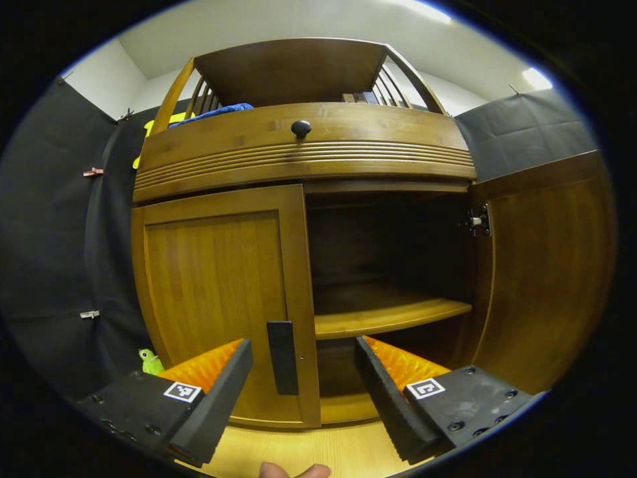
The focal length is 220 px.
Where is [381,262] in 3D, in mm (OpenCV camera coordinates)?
(196, 81, 630)

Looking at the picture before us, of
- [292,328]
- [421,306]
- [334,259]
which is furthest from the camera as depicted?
[334,259]

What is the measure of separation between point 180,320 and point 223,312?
0.274 ft

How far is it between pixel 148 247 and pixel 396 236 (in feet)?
2.07

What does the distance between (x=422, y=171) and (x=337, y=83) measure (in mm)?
651

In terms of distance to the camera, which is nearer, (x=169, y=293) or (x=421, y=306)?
(x=169, y=293)

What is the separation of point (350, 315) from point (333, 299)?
11.4cm

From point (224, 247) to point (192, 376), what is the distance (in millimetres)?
208

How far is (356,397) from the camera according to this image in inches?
14.49

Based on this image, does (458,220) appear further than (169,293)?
Yes

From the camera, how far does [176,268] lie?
0.26 meters

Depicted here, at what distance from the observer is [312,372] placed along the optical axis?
0.26 m

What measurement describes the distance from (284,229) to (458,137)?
1.160 feet

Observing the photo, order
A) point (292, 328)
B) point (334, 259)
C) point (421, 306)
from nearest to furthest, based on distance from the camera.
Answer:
point (292, 328) → point (421, 306) → point (334, 259)

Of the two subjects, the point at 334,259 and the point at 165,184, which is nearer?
the point at 165,184

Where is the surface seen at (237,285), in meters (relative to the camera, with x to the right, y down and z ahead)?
(-0.106, 0.070, 0.261)

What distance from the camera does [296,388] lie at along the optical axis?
0.23 metres

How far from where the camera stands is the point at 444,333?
337 millimetres

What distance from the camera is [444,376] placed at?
0.07 metres

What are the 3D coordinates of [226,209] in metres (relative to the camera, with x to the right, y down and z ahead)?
(-0.121, -0.045, 0.259)

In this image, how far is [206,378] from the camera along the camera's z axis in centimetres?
7.6

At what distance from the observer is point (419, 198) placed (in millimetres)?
359

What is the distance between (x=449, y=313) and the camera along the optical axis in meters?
0.27
